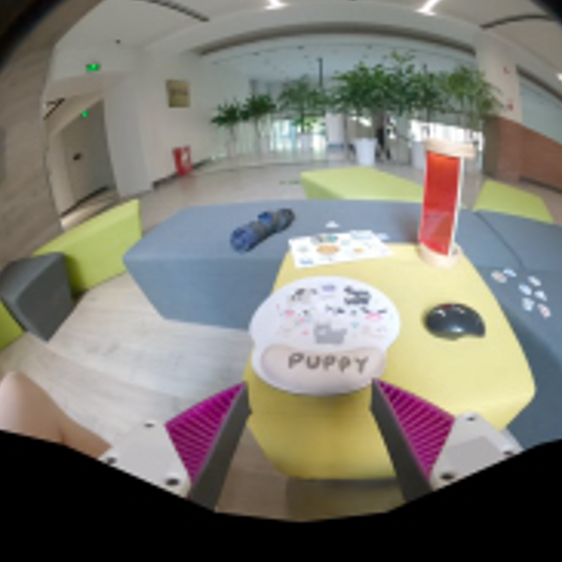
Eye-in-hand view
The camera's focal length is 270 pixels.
(1) Which one's further back, the point at (354, 274) or the mouse at (452, 323)?
Solution: the point at (354, 274)
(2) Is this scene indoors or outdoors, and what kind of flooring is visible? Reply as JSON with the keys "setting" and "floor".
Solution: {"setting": "indoors", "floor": "light wood-look flooring"}
(3) the depth at the flat printed sheet at (339, 250)? Answer in centimetres.
Solution: 57.5 cm
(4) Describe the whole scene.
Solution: A gripper with magenta ridged pads faces a yellow surface holding a printed mouse pad, a dark computer mouse, a printed sheet and a red cylinder with pale ends. Grey-blue and lime green seats surround it in a bright lobby. Tall green plants stand in the background near large windows.
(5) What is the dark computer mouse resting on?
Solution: The yellow surface
